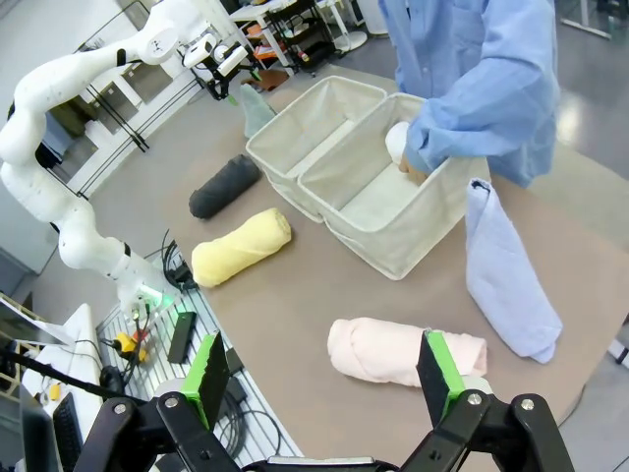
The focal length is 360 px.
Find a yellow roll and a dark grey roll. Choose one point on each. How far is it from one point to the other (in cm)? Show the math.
Yellow roll: at (221, 258), depth ~ 71.9 cm
Dark grey roll: at (239, 174), depth ~ 87.9 cm
Difference across the image ~ 20.4 cm
Depth difference = 87.9 - 71.9 = 16.0 cm
Straight-line distance = sqrt(difference across the image**2 + depth difference**2) = sqrt(20.4**2 + 16.0**2) = 25.9 cm
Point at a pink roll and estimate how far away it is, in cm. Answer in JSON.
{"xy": [370, 349], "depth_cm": 47.2}
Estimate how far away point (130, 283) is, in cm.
95.9
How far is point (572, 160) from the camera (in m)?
1.498
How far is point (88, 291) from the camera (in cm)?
271.5
